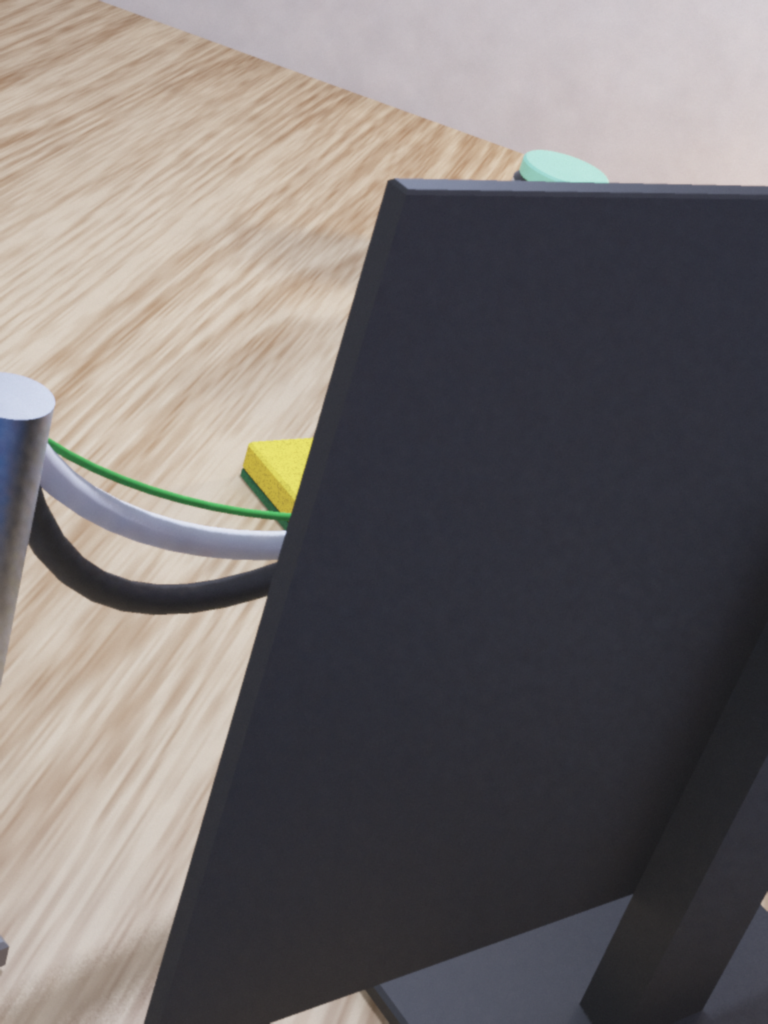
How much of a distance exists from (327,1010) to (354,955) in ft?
0.389

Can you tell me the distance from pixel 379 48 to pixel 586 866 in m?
1.279

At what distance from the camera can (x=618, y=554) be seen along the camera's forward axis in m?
0.516

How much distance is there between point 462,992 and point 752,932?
16.6cm

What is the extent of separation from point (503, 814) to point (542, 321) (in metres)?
0.213

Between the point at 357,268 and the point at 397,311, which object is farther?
the point at 357,268

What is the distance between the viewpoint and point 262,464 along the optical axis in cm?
99.2

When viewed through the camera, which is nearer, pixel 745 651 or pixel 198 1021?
pixel 198 1021

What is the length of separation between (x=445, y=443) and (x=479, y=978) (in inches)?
13.62

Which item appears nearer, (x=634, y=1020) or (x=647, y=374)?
(x=647, y=374)

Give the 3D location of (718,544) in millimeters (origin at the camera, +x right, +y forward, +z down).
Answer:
(114, 547, 11)

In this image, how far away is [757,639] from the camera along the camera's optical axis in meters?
0.603

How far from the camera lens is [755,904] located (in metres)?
0.683

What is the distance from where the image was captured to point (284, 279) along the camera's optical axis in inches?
50.92

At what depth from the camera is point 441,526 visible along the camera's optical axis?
45.6 centimetres

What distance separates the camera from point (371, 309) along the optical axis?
39.1 cm

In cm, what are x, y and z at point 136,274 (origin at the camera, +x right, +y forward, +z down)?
(-18.9, 122.6, -18.1)

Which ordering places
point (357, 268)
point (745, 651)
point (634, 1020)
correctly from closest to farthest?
point (745, 651) < point (634, 1020) < point (357, 268)

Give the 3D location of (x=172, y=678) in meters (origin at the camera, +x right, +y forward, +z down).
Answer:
(-0.109, 0.831, 0.086)

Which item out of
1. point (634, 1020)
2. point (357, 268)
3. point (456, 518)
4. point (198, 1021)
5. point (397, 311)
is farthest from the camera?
point (357, 268)

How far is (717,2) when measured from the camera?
1.626 metres

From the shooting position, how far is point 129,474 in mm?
985

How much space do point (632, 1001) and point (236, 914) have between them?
237 millimetres
